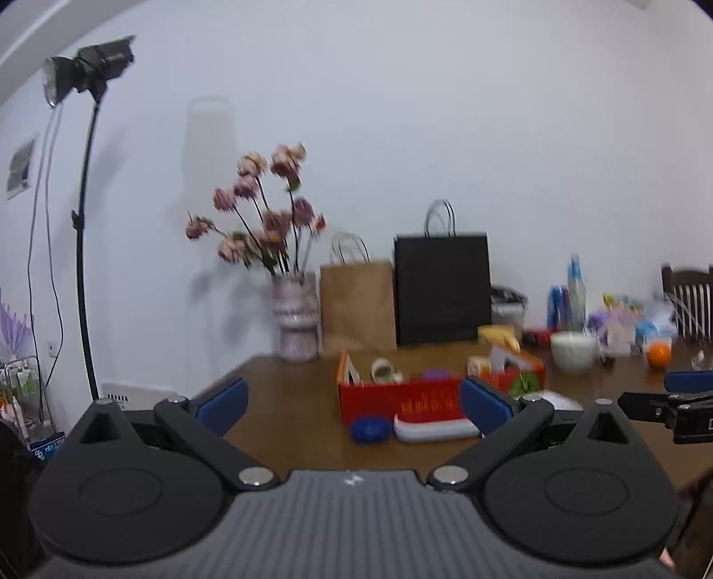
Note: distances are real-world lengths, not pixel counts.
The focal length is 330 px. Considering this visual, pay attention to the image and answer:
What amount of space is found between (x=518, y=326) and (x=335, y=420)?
24.44 inches

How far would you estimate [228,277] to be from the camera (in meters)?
1.01

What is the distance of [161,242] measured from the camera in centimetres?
101.9

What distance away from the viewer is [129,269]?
40.70 inches

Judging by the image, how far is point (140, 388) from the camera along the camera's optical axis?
3.449 ft

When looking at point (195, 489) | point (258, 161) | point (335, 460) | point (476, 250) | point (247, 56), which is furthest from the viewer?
point (247, 56)

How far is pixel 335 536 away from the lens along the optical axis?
44 mm

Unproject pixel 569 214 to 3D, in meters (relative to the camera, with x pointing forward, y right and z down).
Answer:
(0.921, 0.719, -0.275)

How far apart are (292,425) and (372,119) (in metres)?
0.91

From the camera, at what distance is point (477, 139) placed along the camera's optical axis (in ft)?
3.06

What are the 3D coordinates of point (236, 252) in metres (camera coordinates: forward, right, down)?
(0.785, -0.292, -0.109)

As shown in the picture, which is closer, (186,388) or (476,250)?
(476,250)

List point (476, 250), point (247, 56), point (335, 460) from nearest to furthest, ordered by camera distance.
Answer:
point (335, 460), point (476, 250), point (247, 56)

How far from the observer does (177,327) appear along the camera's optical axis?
1033mm

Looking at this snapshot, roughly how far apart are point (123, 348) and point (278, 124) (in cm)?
100.8

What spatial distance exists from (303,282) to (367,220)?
272mm

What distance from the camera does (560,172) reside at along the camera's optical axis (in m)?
0.92

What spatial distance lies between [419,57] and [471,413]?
1.21 meters

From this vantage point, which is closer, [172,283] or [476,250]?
[476,250]

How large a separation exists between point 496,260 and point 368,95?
671 mm

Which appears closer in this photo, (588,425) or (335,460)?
(588,425)

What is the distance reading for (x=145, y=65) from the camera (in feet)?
3.23

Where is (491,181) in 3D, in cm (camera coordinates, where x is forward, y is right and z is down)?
(93.8, 42.7, -36.3)
